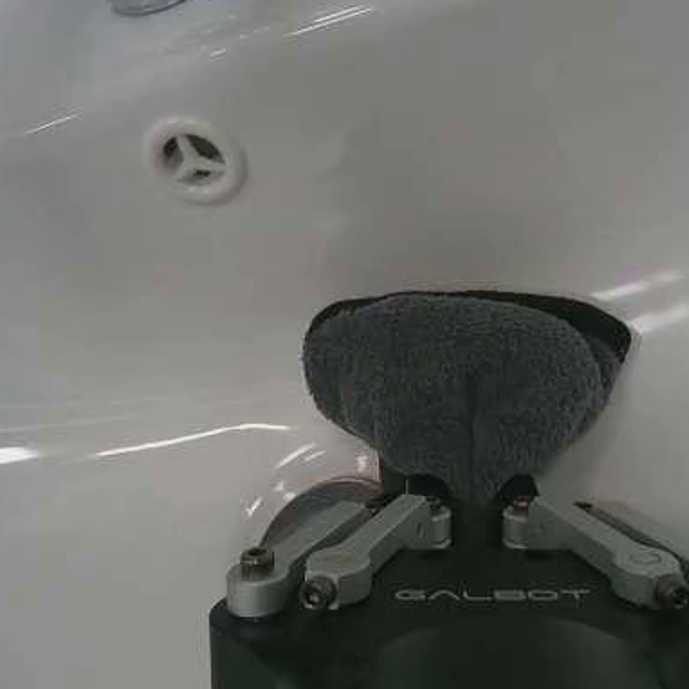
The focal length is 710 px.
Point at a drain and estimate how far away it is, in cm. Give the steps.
Location: (192, 154)
Edges: (156, 125), (234, 192)
Apparent span = √((234 - 156)² + (192 - 125)²) = 103 px
Physical span ≈ 2.8 cm
Depth = focal length × physical span / apparent span = 710 × 2.8 / 103 = 19.3 cm
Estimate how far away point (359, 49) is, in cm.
18.2
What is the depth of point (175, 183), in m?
0.21
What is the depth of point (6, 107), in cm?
20.7
